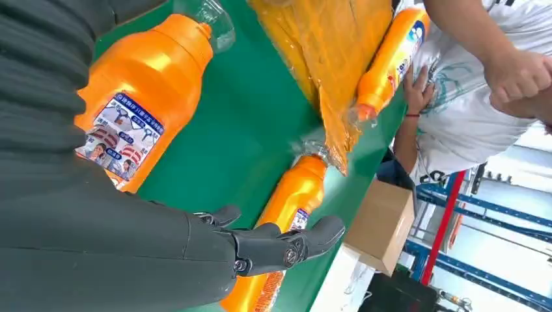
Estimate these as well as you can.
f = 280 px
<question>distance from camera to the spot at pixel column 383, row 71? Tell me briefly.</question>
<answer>Somewhere near 56.9 cm.</answer>
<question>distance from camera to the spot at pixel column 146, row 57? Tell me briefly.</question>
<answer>Somewhere near 20.1 cm.</answer>
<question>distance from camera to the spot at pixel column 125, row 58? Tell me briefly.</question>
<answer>Somewhere near 19.8 cm.</answer>
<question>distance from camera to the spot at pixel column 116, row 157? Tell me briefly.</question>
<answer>Somewhere near 20.0 cm.</answer>
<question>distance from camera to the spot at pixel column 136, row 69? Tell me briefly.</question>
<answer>Somewhere near 20.0 cm.</answer>
